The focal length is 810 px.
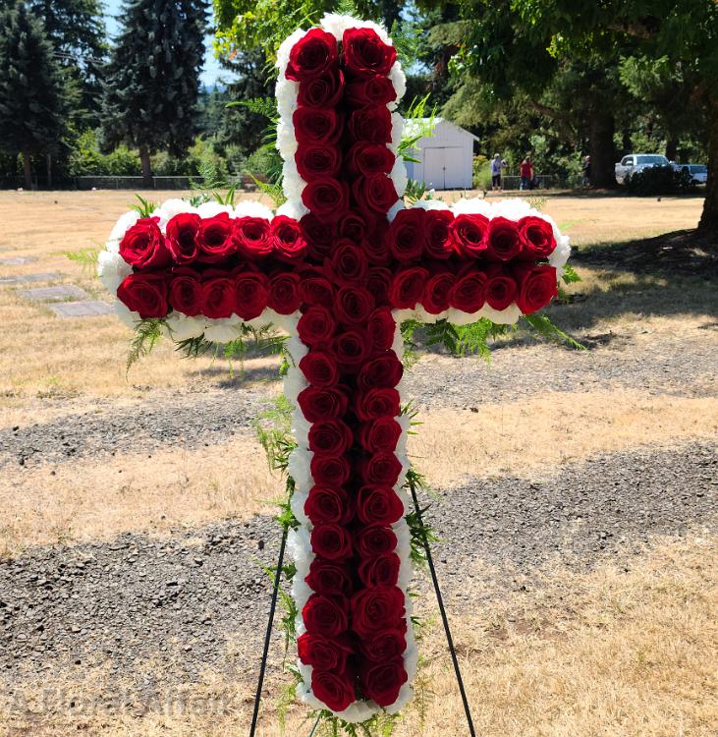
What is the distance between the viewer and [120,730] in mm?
2889

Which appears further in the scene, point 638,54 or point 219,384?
point 638,54

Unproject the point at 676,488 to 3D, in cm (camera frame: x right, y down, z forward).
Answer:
(184, 70, 468)

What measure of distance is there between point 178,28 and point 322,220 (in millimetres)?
47311

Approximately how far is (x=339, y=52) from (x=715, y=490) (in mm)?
3630

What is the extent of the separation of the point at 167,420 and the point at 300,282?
4.12m

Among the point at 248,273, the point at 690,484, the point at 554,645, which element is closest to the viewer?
the point at 248,273

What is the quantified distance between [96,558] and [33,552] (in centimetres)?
34

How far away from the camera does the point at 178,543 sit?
163 inches

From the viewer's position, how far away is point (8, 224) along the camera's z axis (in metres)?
22.5

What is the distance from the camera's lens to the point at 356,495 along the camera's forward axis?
2.18 metres

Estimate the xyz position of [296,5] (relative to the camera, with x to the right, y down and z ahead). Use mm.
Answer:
(-609, -3519, 7816)

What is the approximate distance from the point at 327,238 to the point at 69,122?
52088 mm

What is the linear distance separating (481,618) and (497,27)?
8.97 m

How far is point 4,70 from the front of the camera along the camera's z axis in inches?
1708

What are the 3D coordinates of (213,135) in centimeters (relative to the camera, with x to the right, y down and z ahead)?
(-796, -1278, 4416)

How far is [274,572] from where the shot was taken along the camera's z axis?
276cm

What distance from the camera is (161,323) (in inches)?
84.9

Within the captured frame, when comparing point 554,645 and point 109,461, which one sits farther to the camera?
point 109,461

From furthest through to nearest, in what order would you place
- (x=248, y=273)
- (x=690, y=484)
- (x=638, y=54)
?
(x=638, y=54), (x=690, y=484), (x=248, y=273)

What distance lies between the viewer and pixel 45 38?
46.2 m

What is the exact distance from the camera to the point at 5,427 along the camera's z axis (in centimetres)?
588
